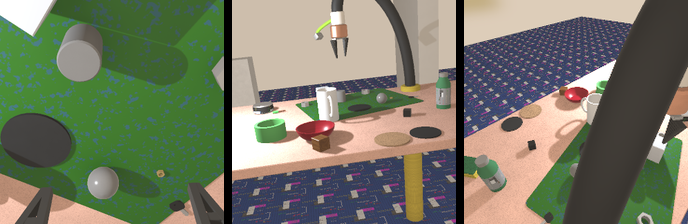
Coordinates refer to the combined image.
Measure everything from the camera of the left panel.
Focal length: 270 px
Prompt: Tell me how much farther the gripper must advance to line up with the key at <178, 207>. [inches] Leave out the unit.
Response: 7.1

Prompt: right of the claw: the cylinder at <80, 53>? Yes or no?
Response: no

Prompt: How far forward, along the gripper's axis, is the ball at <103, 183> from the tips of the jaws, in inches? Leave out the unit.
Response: 5.9

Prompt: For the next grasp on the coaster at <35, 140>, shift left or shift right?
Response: left

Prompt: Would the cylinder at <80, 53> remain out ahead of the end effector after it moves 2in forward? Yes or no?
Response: yes

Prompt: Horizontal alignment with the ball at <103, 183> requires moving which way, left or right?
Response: left

